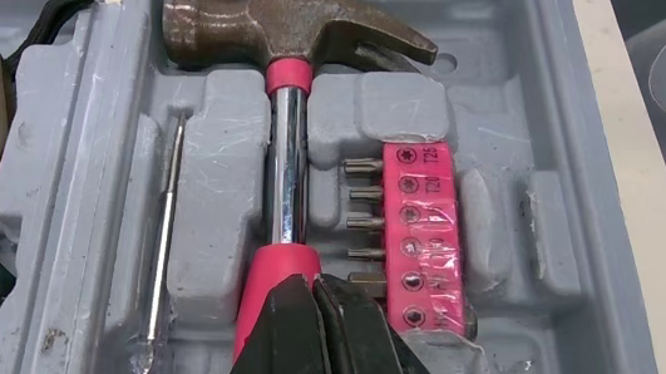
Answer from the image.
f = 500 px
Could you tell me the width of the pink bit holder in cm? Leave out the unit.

1.7

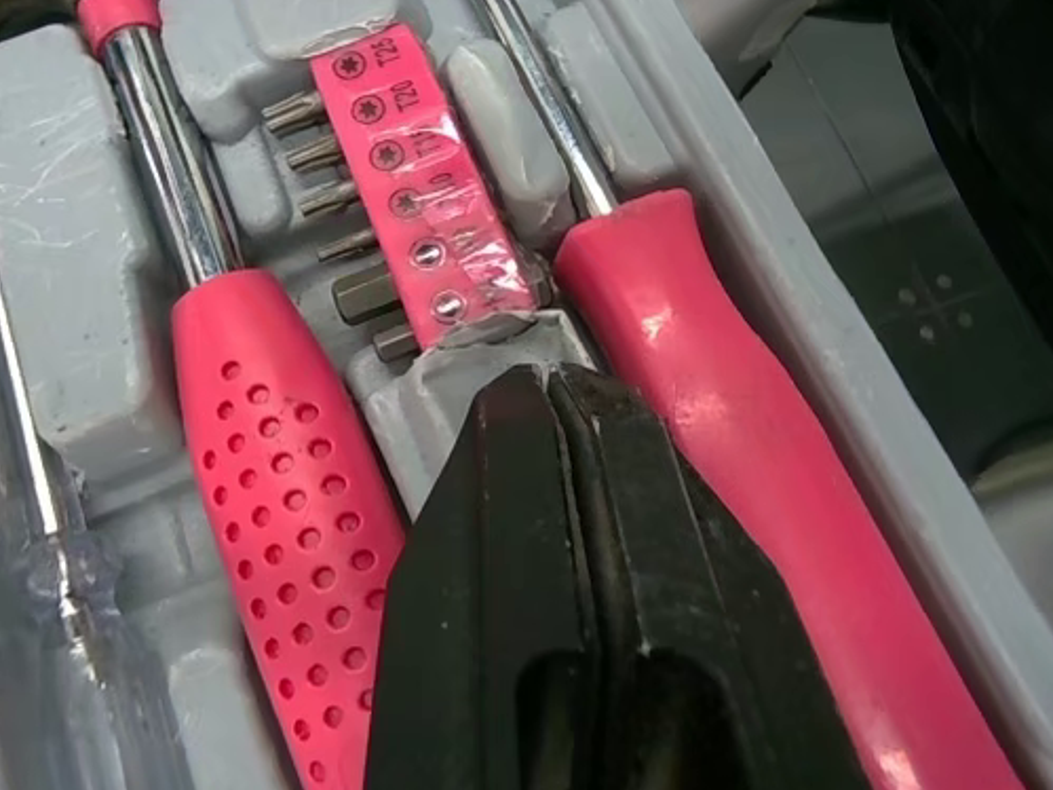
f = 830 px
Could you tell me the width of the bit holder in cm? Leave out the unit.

1.5

